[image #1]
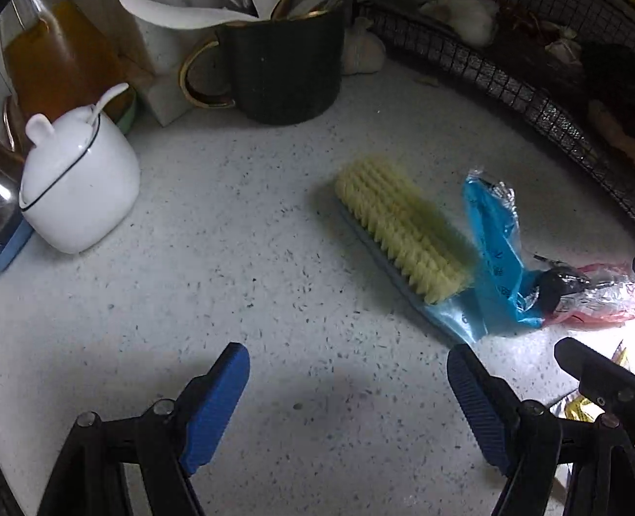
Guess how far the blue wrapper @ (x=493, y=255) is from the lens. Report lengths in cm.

11.5

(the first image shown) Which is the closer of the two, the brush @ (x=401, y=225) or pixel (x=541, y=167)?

brush @ (x=401, y=225)

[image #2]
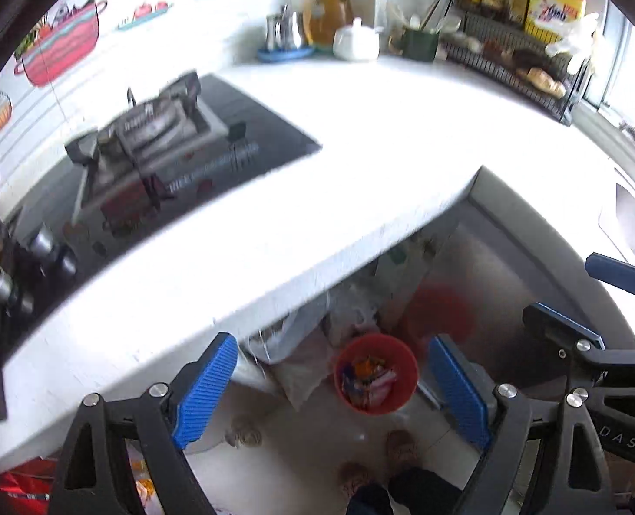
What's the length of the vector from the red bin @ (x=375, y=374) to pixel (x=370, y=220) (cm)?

69.0

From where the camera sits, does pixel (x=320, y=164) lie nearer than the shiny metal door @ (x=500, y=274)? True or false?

True

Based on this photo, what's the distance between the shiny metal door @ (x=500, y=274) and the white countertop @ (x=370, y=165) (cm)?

22.2

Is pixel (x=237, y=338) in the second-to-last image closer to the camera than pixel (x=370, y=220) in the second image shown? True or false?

True

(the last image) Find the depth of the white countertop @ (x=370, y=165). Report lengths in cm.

22.1

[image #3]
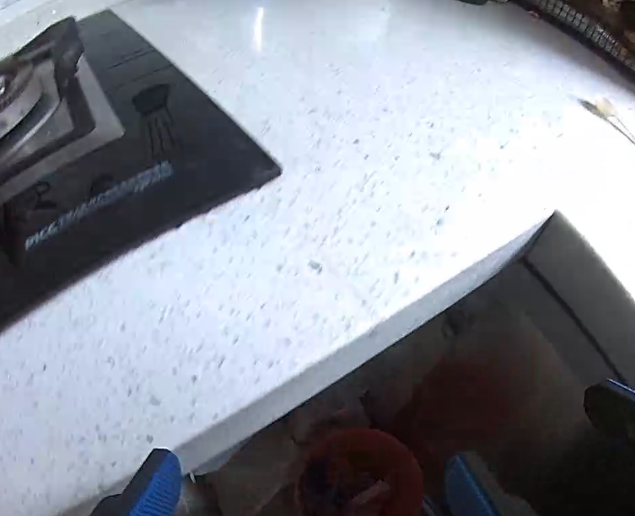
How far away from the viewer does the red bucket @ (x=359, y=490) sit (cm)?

71.9

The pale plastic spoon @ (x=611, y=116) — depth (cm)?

32.8

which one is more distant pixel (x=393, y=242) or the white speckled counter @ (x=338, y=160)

white speckled counter @ (x=338, y=160)

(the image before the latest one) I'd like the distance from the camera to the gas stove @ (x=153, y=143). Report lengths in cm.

24.6

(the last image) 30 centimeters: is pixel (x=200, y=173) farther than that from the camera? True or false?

False

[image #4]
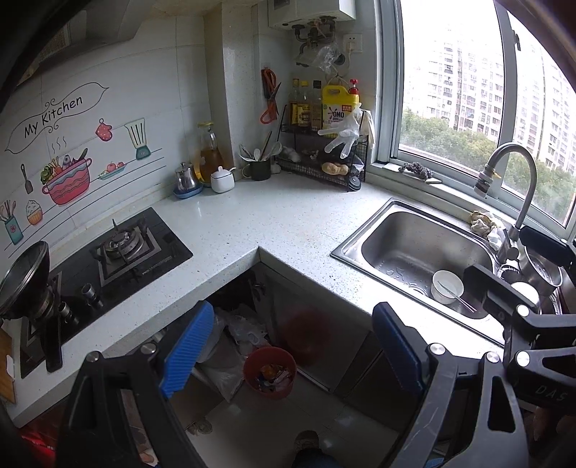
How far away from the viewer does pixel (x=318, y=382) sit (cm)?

84.7

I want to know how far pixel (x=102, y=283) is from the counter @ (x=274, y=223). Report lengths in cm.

51.6

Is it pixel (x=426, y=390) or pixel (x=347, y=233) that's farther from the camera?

pixel (x=347, y=233)

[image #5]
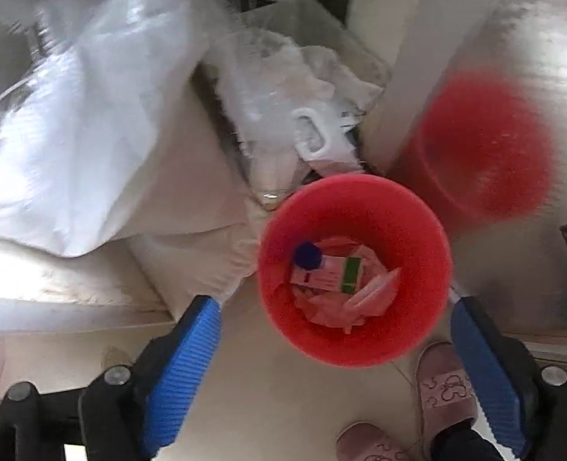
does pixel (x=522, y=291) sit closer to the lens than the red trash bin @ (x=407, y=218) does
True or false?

True

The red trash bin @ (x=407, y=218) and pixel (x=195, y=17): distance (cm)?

36.4

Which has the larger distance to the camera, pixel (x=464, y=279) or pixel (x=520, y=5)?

pixel (x=464, y=279)

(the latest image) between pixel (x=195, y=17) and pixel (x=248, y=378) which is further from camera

pixel (x=248, y=378)

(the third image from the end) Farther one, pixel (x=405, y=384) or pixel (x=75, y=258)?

pixel (x=405, y=384)

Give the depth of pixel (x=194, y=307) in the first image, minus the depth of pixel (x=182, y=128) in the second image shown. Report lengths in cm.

-11.1

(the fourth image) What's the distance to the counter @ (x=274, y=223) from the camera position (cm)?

61.7

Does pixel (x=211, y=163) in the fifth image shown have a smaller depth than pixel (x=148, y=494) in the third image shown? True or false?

False

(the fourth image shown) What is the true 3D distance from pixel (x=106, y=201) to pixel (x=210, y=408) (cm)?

102.7

